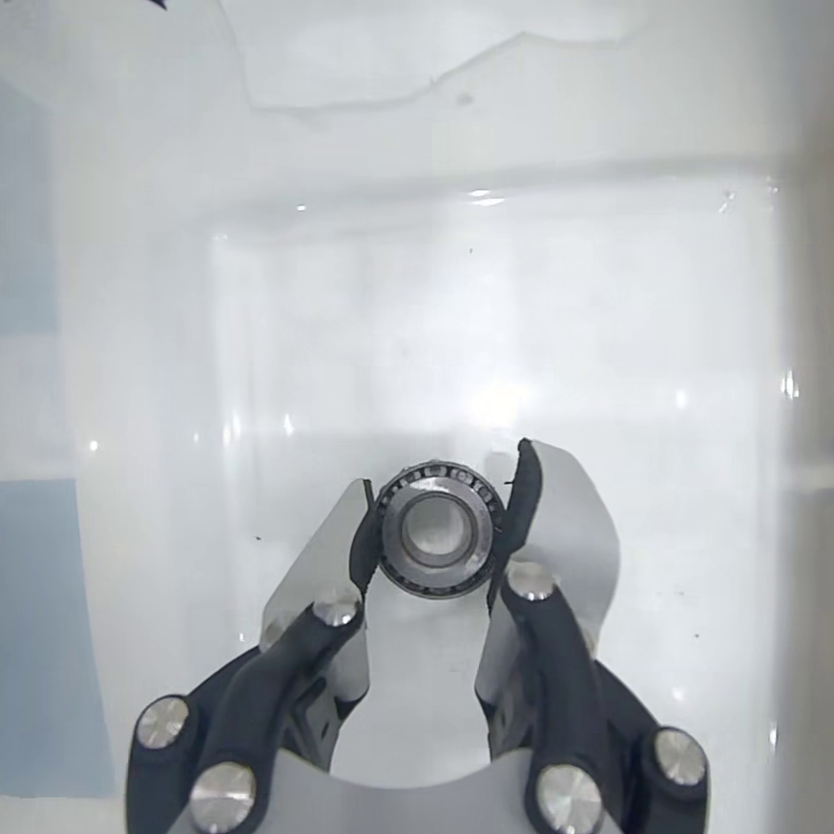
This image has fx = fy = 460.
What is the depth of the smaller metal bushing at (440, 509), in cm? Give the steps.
Physical size ≈ 3.5 cm
Edges: (440, 461), (440, 596)
Apparent size = 596 − 461 = 135 px
Distance from the camera = focal length × physical size ÷ apparent size = 460 × 3.5 ÷ 135 = 11.9 cm
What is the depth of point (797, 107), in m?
0.110
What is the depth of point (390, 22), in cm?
12.6
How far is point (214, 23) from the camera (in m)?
0.130
